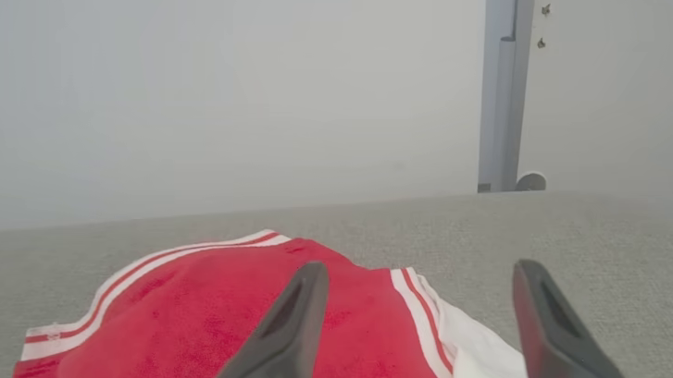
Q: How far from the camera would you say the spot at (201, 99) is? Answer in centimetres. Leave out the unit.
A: 53.6
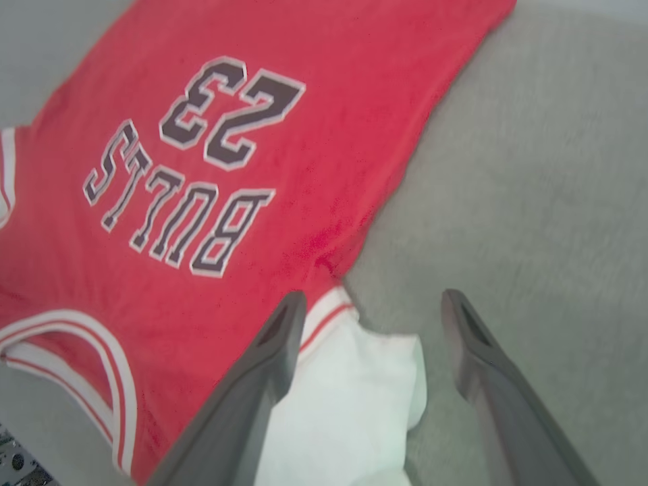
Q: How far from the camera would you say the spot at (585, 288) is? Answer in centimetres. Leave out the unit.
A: 17.2
